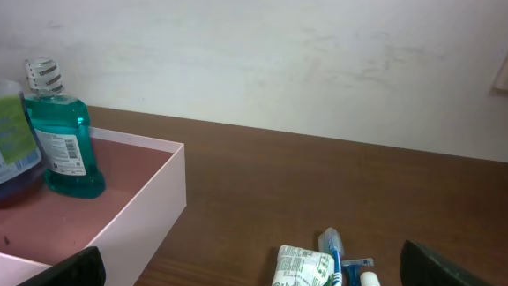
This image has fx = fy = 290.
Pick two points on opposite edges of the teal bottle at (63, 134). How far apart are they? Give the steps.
Real size ~ 17.2 cm
Opposite edges: (43, 58), (80, 197)
Size in the image = sqrt((80 - 43)**2 + (197 - 58)**2) = 144 px
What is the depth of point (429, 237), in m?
0.366
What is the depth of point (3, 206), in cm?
35.2
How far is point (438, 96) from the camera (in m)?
0.538
